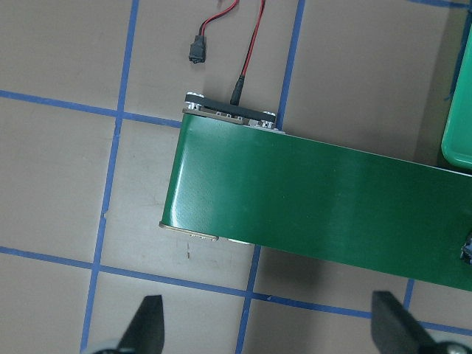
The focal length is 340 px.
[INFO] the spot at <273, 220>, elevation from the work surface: 0.073 m
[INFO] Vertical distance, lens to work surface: 0.514 m
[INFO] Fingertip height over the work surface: 0.358 m
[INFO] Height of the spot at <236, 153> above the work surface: 0.072 m
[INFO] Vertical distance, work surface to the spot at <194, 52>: 0.015 m
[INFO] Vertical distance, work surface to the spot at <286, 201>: 0.073 m
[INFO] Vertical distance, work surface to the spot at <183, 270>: 0.000 m
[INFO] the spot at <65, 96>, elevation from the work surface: 0.000 m
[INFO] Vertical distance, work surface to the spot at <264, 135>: 0.071 m
